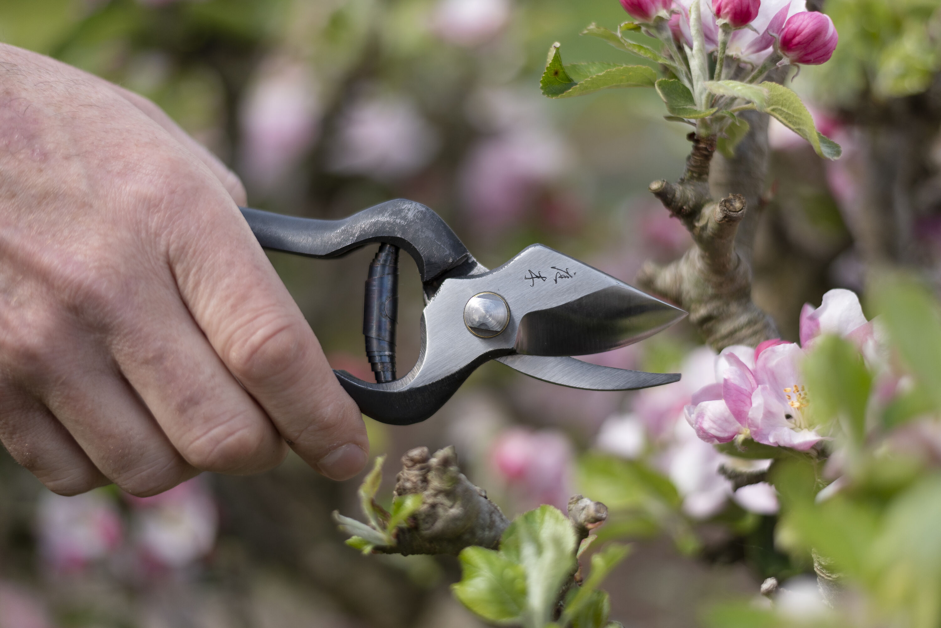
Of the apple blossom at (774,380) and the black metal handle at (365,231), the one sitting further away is the black metal handle.
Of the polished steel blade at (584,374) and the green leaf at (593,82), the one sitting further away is the polished steel blade.
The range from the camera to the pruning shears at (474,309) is 30.8 cm.
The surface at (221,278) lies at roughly 28.8 cm from the camera.
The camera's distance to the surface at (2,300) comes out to 29.5 cm.
